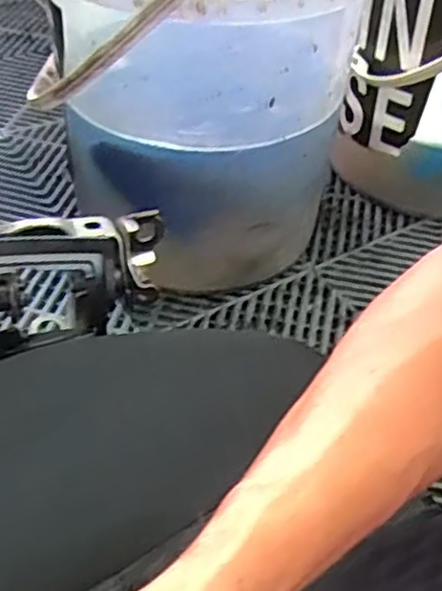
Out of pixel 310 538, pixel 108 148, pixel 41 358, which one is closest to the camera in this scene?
pixel 310 538

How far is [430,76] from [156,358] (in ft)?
1.357

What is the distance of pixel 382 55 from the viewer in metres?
0.730

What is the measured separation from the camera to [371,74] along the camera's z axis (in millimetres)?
732

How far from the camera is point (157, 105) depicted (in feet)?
1.806

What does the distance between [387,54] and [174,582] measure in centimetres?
61.4

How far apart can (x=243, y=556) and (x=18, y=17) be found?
42.07 inches

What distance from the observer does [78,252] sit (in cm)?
44.7

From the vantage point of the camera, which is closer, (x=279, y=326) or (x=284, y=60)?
(x=284, y=60)

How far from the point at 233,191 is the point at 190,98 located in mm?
99

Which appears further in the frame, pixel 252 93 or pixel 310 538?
pixel 252 93

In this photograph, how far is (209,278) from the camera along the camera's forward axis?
27.08 inches

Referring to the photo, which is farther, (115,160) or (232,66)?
(115,160)

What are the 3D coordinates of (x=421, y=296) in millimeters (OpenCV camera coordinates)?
(95, 1, 333)

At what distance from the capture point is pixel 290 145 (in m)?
0.610

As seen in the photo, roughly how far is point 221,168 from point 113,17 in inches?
5.94

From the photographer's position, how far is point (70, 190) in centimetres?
81.2

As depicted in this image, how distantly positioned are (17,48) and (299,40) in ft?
2.252

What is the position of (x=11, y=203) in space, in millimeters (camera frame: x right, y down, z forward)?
(-229, -102, 772)

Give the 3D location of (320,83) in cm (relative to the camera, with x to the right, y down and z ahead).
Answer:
(8.3, -17.8, 58.0)

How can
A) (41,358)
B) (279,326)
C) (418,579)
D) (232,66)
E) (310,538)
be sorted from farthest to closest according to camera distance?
(279,326), (232,66), (41,358), (418,579), (310,538)

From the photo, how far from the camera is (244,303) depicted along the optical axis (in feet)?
2.314

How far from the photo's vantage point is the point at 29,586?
0.405 metres
